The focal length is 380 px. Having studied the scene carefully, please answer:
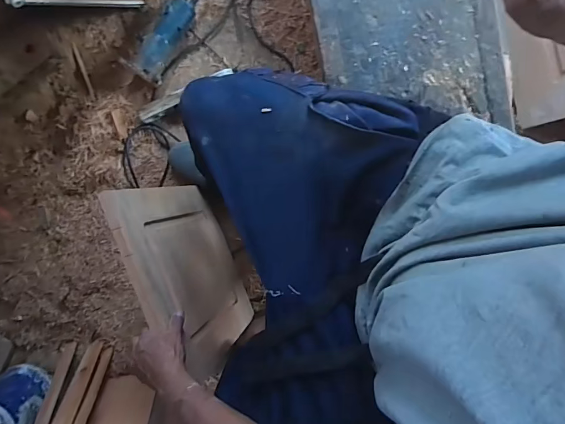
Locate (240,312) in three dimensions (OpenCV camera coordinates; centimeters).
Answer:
(-10.8, 25.9, 98.3)

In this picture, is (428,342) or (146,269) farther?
(146,269)

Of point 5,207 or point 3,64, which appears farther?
point 5,207

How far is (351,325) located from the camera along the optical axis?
489mm

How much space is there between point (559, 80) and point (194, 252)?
832mm

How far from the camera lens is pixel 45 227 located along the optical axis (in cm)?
107.6

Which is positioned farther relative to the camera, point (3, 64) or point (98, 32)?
point (98, 32)

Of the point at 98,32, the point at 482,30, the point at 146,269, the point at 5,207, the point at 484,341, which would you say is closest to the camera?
the point at 484,341

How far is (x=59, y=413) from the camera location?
0.982 m

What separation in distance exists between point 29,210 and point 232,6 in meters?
0.796

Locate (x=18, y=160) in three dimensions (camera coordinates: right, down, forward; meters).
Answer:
(-0.744, -0.146, 1.082)

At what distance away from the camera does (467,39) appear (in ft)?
1.783

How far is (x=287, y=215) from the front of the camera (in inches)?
18.77

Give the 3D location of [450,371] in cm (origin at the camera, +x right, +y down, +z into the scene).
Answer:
(9.3, 8.8, 20.9)

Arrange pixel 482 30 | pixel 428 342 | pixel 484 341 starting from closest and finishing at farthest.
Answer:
pixel 484 341 < pixel 428 342 < pixel 482 30

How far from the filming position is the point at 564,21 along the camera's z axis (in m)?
0.372

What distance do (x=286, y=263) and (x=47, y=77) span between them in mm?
903

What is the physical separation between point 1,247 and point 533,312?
1407 millimetres

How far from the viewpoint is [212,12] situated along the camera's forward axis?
101.9 centimetres

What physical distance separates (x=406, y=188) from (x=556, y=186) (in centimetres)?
14.0

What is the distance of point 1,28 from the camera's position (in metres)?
0.841

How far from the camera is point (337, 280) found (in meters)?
0.489

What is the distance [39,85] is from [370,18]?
0.884 meters
